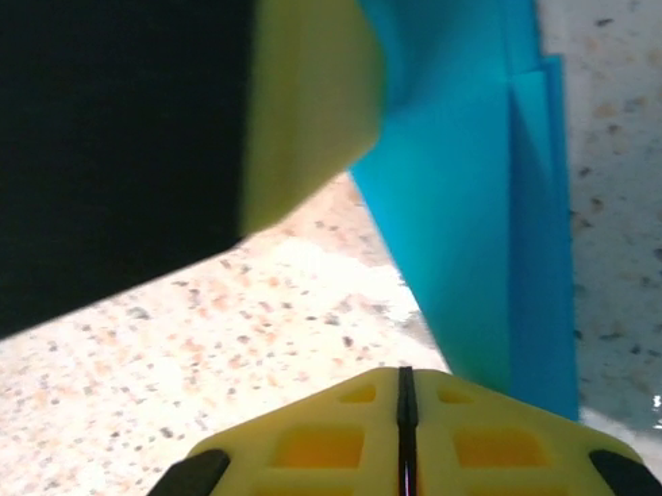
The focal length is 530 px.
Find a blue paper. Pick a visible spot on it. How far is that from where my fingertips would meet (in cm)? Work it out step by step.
Where the fingertips would meet: at (407, 395), depth ≈ 9.3 cm
Blue paper: at (461, 180), depth ≈ 9.2 cm
Ahead = object depth - fingertip depth = 9.2 - 9.3 = -0.1 cm
Right of the fingertips ≈ 0.9 cm
Down from the fingertips ≈ -3.8 cm
Total distance = √(ahead² + right² + down²) = √((-0.1)² + 0.9² + (-3.8)²) = 3.9 cm
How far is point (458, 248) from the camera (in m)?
0.10
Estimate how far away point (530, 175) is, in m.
0.09
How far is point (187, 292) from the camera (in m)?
0.13
